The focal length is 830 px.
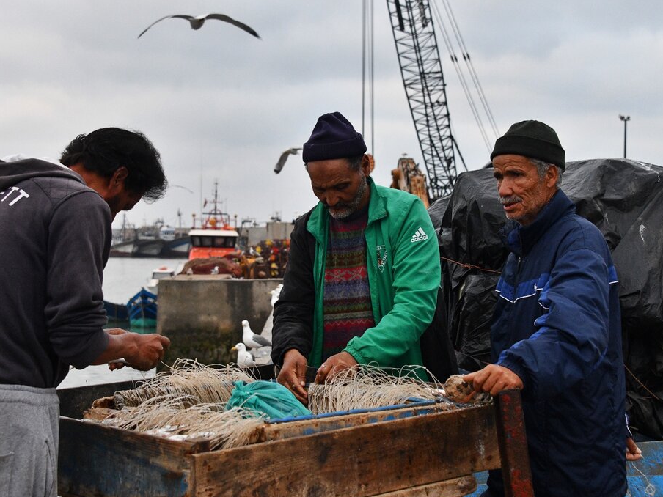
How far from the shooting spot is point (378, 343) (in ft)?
10.3

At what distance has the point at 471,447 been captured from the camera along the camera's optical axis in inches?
99.2

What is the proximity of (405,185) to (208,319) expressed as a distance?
675cm

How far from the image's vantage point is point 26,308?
226 cm

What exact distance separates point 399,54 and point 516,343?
47.2 m

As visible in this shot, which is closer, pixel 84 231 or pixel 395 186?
pixel 84 231

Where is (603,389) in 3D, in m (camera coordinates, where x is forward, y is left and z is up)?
(2.68, -0.88, -0.46)

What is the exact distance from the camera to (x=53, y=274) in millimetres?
2235

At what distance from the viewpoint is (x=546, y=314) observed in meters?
2.58

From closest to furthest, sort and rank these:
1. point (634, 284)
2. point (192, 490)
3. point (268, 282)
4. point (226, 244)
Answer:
point (192, 490) < point (634, 284) < point (268, 282) < point (226, 244)

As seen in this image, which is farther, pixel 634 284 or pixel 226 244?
pixel 226 244

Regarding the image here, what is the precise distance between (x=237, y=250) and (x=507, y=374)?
38384 millimetres

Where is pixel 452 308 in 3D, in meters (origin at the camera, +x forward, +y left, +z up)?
(5.28, -0.77, -0.39)

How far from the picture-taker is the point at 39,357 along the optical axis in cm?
229

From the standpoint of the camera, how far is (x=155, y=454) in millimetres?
2133

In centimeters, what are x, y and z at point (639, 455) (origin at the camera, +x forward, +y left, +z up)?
(310, -115, -77)

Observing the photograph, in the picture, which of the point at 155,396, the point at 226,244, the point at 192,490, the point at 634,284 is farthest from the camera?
the point at 226,244

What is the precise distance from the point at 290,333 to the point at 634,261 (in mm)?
2340

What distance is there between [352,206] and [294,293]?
47cm

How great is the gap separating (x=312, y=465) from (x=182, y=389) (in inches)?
35.3

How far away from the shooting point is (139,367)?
2.60 meters

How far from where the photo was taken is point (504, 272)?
3.15m

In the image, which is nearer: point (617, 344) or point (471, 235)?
point (617, 344)
